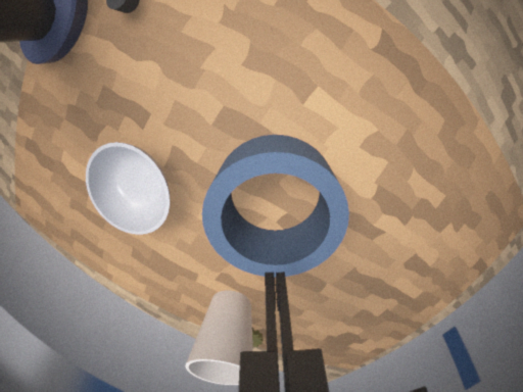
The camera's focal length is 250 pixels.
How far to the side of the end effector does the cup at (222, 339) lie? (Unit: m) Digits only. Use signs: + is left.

+0.045

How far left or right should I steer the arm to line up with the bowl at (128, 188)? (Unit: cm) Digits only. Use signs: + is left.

+13.3

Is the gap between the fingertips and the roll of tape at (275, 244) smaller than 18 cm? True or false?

True

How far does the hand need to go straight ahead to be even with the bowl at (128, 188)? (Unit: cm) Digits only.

9.1

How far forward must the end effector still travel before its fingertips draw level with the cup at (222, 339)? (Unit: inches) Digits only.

0.8

